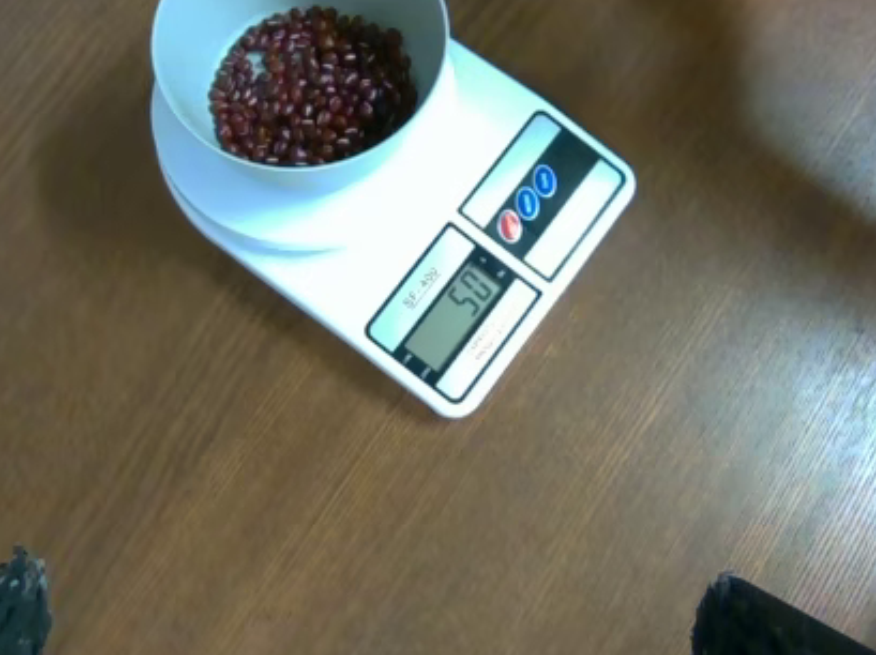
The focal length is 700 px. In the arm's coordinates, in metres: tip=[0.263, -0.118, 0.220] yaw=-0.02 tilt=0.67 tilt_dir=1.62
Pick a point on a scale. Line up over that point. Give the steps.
Scale: pixel (427, 257)
Where the gripper would land: (405, 544)
Error right in the picture ≈ 0.009 m
Error up in the picture ≈ 0.130 m
Picture right, in the arm's axes = (cos(yaw), sin(yaw)) = (cos(-0.02), sin(-0.02)) = (1.000, -0.020)
Picture up, in the arm's axes = (-sin(yaw), cos(yaw)) = (0.020, 1.000)
Move = error right · picture right + error up · picture up = 0.009 · (1.000, -0.020) + 0.130 · (0.020, 1.000) = (0.012, 0.130) m
Goal = tip + move = (0.263, -0.118) + (0.012, 0.130) = (0.275, 0.012) m
Distance to move = √(0.012² + 0.130²) = 0.131 m
Already lined up (within 0.02 m)? 0.131 ≥ 0.02, so no
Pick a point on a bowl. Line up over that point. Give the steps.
Bowl: pixel (213, 7)
Where the gripper would land: (405, 544)
Error right in the picture ≈ -0.085 m
Error up in the picture ≈ 0.231 m
Picture right, in the arm's axes = (cos(yaw), sin(yaw)) = (cos(-0.02), sin(-0.02)) = (1.000, -0.020)
Picture up, in the arm's axes = (-sin(yaw), cos(yaw)) = (0.020, 1.000)
Move = error right · picture right + error up · picture up = -0.085 · (1.000, -0.020) + 0.231 · (0.020, 1.000) = (-0.080, 0.233) m
Goal = tip + move = (0.263, -0.118) + (-0.080, 0.233) = (0.183, 0.115) m
Distance to move = √((-0.080)² + 0.233²) = 0.246 m
Already lined up (within 0.02 m)? 0.246 ≥ 0.02, so no
